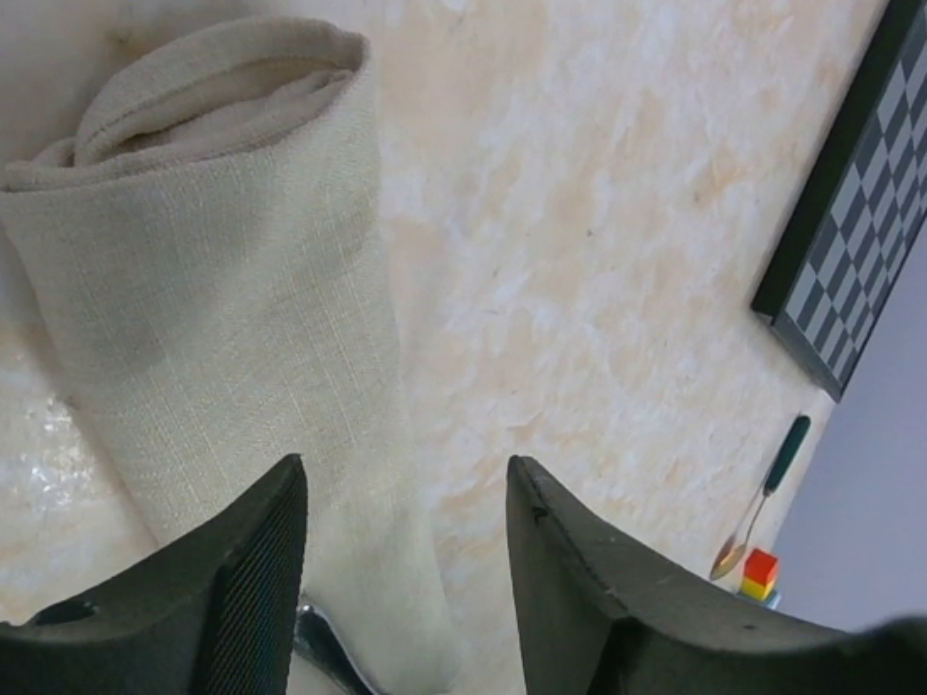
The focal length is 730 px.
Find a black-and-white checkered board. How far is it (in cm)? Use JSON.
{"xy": [877, 178], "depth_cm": 53.6}
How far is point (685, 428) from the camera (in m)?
0.493
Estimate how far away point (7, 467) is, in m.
0.171
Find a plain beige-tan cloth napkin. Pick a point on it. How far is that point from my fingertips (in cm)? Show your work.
Where the fingertips would meet: at (407, 475), depth ≈ 14.9 cm
Plain beige-tan cloth napkin: at (188, 215), depth ≈ 14.3 cm
Forward = object depth - fingertip depth = 14.3 - 14.9 = -0.6 cm
Right of the fingertips ≈ -4.3 cm
Down from the fingertips ≈ -5.2 cm
Straight-line distance = sqrt(forward^2 + right^2 + down^2) = sqrt((-0.6)^2 + (-4.3)^2 + (-5.2)^2) = 6.8 cm
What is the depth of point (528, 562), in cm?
12.1
